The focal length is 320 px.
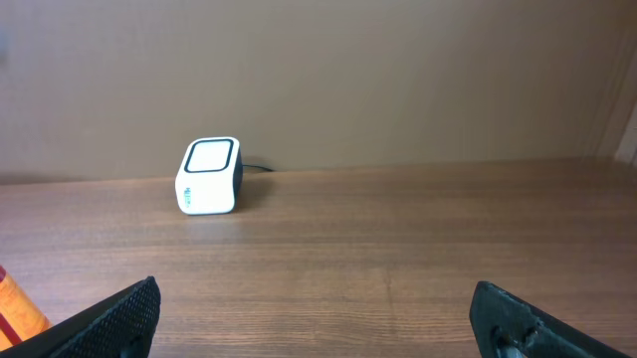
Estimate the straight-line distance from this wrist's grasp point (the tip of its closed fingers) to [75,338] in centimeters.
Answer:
5.7

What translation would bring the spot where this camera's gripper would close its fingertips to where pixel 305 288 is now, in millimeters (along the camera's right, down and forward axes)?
(-11, 87, 259)

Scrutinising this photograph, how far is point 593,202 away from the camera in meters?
0.482

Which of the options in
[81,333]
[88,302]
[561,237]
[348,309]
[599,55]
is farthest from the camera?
[599,55]

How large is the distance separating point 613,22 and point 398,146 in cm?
39.6

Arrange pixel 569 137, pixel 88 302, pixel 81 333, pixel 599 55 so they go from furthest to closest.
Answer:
pixel 569 137 > pixel 599 55 > pixel 88 302 > pixel 81 333

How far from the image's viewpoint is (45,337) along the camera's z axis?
0.061 meters

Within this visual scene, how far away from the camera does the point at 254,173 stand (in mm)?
643

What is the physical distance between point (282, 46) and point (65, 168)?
0.512 meters

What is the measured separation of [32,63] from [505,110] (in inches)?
33.74

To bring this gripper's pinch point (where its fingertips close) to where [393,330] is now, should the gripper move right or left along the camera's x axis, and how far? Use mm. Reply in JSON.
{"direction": "right", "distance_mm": 73}

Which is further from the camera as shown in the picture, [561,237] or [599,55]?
[599,55]

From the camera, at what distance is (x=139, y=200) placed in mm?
571

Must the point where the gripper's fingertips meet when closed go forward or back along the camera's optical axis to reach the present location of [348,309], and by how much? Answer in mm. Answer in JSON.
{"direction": "forward", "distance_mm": 230}

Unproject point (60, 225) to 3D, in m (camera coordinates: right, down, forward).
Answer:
(-0.406, 0.076, 0.509)

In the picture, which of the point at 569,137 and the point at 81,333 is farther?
the point at 569,137

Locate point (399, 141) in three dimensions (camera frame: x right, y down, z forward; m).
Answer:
(0.162, -0.070, 0.623)

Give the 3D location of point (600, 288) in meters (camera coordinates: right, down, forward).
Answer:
(0.295, 0.115, 0.331)

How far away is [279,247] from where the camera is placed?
0.426 m

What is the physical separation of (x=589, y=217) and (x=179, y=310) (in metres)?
0.545

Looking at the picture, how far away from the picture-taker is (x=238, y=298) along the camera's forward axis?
0.345 m

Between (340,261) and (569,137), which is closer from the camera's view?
(340,261)

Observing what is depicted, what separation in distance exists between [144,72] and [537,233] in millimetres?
669

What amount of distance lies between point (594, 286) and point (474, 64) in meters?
0.385

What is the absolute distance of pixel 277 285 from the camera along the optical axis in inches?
14.21

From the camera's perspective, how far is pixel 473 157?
63.5cm

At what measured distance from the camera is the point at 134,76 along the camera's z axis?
57.6 centimetres
